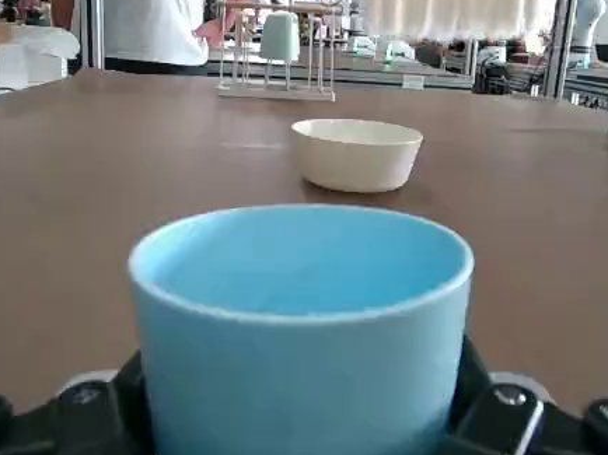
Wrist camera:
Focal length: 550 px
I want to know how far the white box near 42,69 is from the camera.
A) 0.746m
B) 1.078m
B
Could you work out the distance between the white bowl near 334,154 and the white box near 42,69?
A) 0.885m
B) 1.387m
A
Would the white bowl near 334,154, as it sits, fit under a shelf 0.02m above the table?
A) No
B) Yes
A
